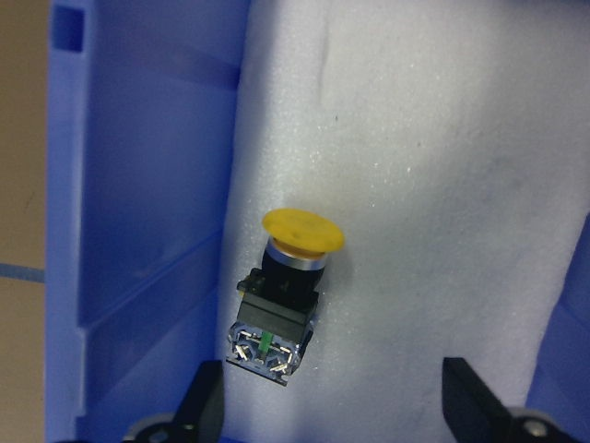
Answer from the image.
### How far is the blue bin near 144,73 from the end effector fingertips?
Around 0.12 m, I'd say.

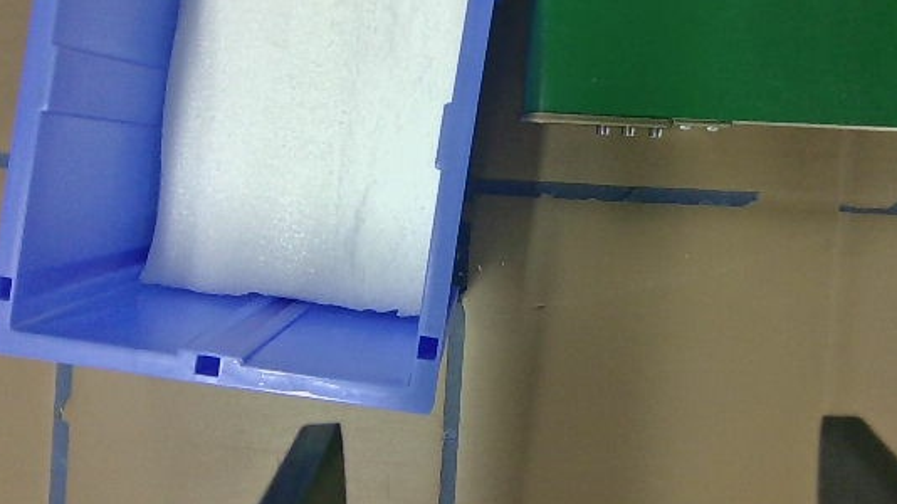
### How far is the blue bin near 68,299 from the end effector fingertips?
Around 0.32 m, I'd say.

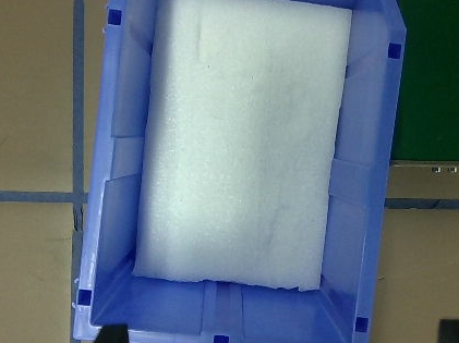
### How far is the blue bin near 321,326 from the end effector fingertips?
Around 0.24 m, I'd say.

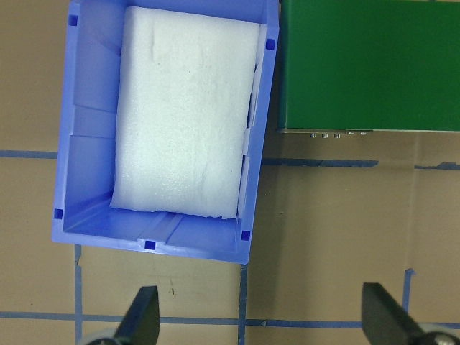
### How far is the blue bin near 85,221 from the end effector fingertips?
Around 0.28 m, I'd say.

